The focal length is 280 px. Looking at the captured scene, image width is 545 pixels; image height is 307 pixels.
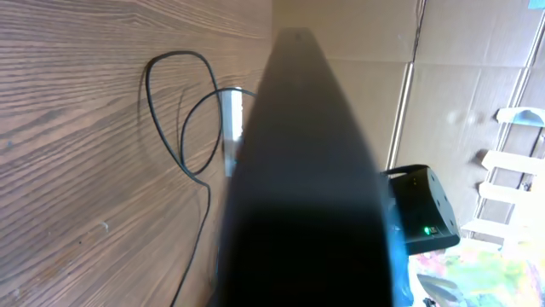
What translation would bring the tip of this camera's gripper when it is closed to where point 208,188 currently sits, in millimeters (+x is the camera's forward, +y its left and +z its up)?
(466, 131, -37)

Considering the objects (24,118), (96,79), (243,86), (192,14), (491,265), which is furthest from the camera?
(491,265)

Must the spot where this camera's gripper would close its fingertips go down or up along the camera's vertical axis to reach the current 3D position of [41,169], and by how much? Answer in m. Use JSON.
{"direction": "up", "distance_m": 0.021}

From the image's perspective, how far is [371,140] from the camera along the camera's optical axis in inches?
36.46

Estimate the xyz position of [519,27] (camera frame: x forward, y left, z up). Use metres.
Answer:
(0.739, -0.662, 0.340)

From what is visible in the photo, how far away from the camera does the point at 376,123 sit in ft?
2.957

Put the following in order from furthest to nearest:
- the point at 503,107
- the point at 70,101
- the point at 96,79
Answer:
the point at 503,107
the point at 96,79
the point at 70,101

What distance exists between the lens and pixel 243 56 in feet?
2.215

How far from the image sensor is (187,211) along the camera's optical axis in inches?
19.28

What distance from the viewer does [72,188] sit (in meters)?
0.266

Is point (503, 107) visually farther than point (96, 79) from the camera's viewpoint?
Yes

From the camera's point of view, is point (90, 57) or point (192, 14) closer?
point (90, 57)

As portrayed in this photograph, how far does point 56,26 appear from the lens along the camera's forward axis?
0.769 ft

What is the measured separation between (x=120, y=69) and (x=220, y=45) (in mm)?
273

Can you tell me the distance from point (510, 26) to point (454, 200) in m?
0.540

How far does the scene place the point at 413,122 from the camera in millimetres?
875

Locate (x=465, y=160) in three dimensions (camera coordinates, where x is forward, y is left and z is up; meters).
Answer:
(0.881, -0.617, -0.022)

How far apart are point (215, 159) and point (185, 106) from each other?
0.161 meters

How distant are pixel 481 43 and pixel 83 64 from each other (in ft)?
3.097

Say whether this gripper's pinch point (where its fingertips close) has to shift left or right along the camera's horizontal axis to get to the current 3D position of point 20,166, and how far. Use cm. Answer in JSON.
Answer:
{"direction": "left", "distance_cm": 20.1}

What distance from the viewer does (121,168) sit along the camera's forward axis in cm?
32.4

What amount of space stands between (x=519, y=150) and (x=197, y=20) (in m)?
0.979

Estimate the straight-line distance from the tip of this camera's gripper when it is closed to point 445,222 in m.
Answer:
0.185

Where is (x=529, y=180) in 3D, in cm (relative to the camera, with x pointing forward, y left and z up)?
(86.1, -80.5, -8.3)

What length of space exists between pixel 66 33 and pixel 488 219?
1193 mm

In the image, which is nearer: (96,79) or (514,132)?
(96,79)

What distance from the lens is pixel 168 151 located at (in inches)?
16.23
